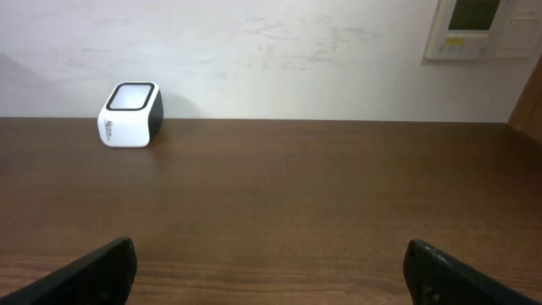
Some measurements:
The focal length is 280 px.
Query: Depth to pixel column 194, row 170, please. Roughly is fine.
Result: 44 cm
Query: Figure out whether pixel column 78, row 249 or pixel column 379, row 121 is nearer the camera.
Result: pixel column 78, row 249
Query: Estimate how far pixel column 379, row 121 lies from pixel column 347, row 75 in the physical scene. Roughly is fine.
Result: 14 cm
Query: Find the distance between pixel column 347, row 75 and the camera. Roughly is fine.
Result: 59 cm
Query: For this image, is pixel column 79, row 130 less than 30 cm away from the camera?
Result: no
Query: Guess how far pixel column 487, row 146 is from the lens. Roughly is fine.
Result: 54 cm
Query: How far into the scene is pixel column 173, row 19, counting from the camera? Roughly is fine.
Result: 53 cm
